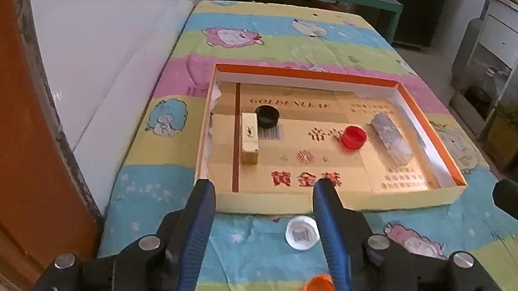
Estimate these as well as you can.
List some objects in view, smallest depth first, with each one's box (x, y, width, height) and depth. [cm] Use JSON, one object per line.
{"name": "white bottle cap", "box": [285, 216, 34, 35], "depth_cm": 24.7}
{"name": "shallow cardboard box", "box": [195, 63, 272, 152], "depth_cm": 29.4}
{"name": "small beige box", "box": [240, 113, 19, 51], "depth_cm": 30.7}
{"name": "clear plastic package", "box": [371, 112, 43, 54], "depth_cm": 33.5}
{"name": "black bottle cap", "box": [255, 105, 25, 24], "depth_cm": 35.3}
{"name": "red bottle cap", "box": [340, 125, 27, 25], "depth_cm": 35.5}

